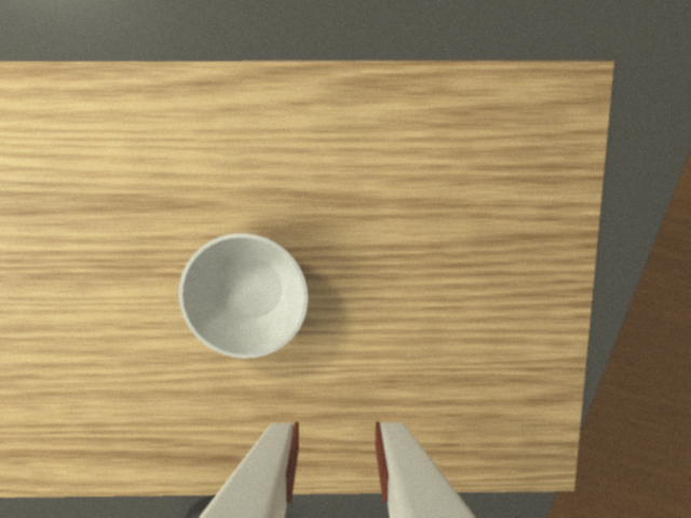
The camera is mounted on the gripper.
[request] Kindly provide the distance between the bowl at (x=243, y=296) and point (x=435, y=451). Round it. Don't use digits.
[reply] twenty-two centimetres
[request] quick check: point (x=649, y=326) or the bowl at (x=243, y=296) closer to cam?
[reply] the bowl at (x=243, y=296)
[request] does point (x=38, y=356) exceed 30 centimetres in distance from the camera
True or false?
[reply] true
[request] Range to point (x=435, y=451)? Round it. Don't use digits.
[reply] forty-one centimetres
[request] How far is point (x=649, y=326) away from point (x=590, y=502)? Round it. Don't use digits.
[reply] fifty-four centimetres
[request] between point (x=590, y=502) and point (x=590, y=221) which is further from camera
[reply] point (x=590, y=502)
[request] How far off is point (x=374, y=450) from whoever took this picture? Round it. Don't use digits.
[reply] forty-one centimetres
